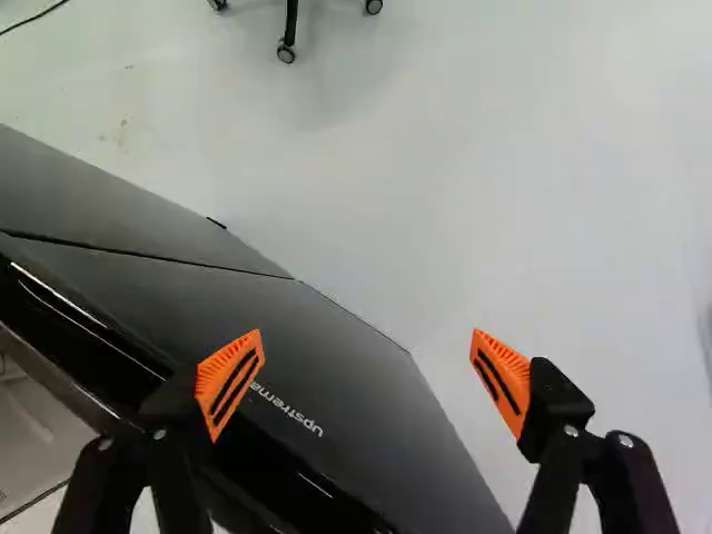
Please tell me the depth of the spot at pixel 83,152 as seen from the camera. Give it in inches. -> 39.7 in
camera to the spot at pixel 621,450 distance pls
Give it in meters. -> 0.096 m
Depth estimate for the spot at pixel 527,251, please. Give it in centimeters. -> 92.6 cm
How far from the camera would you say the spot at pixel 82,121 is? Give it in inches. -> 40.1 in
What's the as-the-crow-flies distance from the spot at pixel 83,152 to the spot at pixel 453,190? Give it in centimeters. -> 142.9 cm
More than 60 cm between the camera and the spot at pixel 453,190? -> yes
